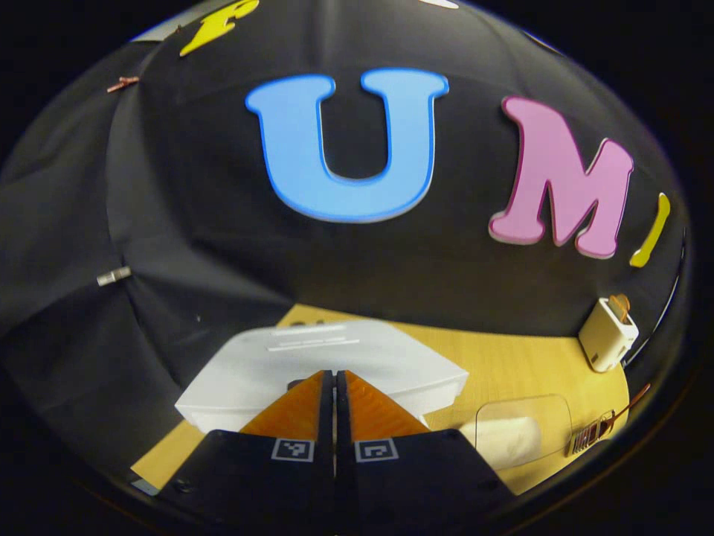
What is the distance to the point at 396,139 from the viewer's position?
32.0 centimetres

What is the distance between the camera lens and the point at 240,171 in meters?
0.398

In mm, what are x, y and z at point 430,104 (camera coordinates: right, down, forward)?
(119, -280, 269)

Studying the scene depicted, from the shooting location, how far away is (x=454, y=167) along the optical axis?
1.074 feet

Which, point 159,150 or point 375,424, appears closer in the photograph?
point 375,424

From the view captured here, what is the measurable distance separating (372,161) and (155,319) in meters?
0.729

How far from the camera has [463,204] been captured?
1.194ft

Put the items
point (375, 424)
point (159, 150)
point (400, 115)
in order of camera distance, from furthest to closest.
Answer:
point (159, 150), point (400, 115), point (375, 424)

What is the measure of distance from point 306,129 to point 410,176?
0.195 metres

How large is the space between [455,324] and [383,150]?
49.1 cm

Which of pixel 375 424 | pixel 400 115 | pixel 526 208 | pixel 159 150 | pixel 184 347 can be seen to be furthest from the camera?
pixel 184 347

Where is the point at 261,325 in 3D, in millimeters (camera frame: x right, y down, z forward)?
(-302, 209, 696)

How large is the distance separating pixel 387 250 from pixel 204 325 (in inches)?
24.52

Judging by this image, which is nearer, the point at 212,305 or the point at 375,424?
the point at 375,424

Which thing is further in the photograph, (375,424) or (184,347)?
(184,347)

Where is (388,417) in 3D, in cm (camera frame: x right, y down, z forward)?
(1.6, 7.6, 8.7)

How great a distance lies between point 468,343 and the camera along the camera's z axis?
22.35 inches

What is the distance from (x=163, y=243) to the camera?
488 millimetres

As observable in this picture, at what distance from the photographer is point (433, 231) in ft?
1.346

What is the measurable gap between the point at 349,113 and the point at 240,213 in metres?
0.323

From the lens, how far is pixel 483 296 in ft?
1.595

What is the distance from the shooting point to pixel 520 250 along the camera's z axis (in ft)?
1.268

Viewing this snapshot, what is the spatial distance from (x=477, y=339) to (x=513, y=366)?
0.474 ft
